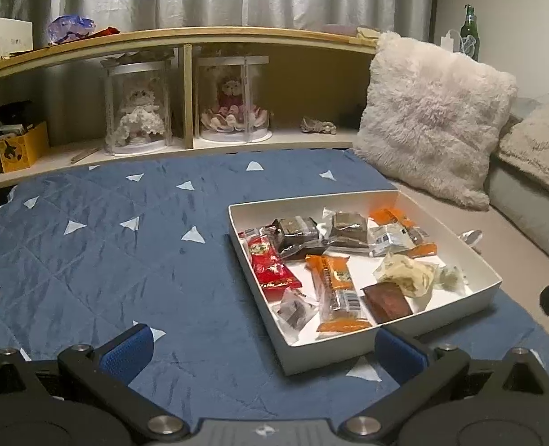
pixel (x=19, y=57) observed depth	50.5 cm
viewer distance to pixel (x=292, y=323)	35.1 cm
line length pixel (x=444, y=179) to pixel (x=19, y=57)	98.3 cm
